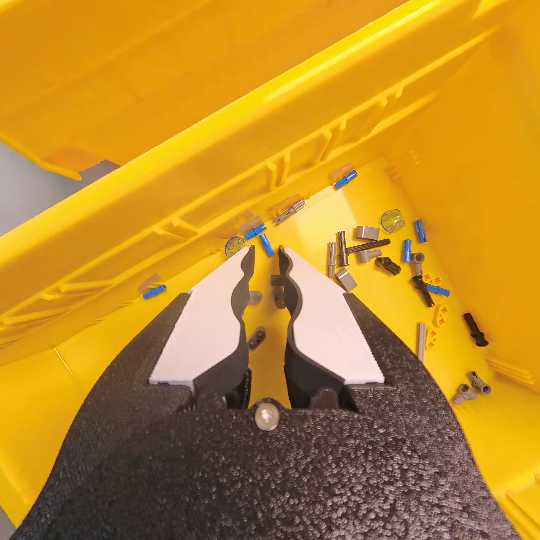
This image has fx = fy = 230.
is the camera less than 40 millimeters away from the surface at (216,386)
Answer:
No.
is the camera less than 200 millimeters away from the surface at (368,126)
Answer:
Yes.
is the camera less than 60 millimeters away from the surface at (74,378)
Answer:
No.
